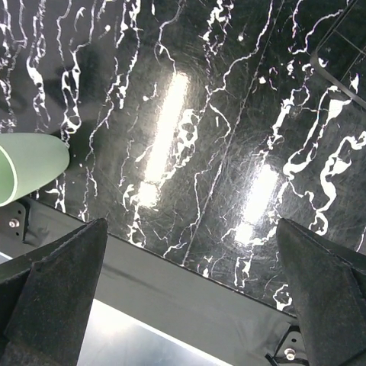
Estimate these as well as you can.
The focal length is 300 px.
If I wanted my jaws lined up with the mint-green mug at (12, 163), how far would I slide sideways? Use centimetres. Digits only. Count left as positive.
18.5

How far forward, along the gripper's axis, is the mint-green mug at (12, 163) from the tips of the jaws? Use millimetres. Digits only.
134

